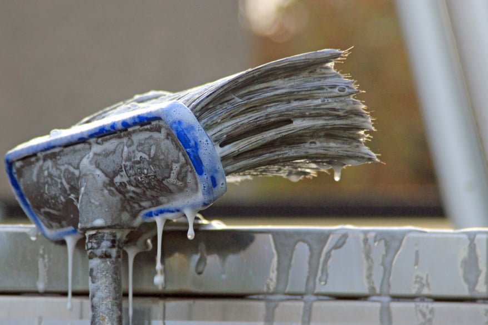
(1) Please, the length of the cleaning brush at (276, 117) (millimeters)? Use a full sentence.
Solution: The span of the cleaning brush at (276, 117) along its longest direction is 236 mm.
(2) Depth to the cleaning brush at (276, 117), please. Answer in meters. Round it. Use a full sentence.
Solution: The range from the camera to the cleaning brush at (276, 117) is 0.85 m.
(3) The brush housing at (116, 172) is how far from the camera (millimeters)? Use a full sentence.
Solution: The camera sees the brush housing at (116, 172) at a depth of 837 mm.
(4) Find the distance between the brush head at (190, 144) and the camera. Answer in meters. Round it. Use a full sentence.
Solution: Along the camera's viewing axis, the brush head at (190, 144) is 0.78 m out.
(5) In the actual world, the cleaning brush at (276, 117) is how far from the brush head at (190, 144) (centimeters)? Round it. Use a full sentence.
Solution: The brush head at (190, 144) lies at a distance from the cleaning brush at (276, 117) of about 10 cm.
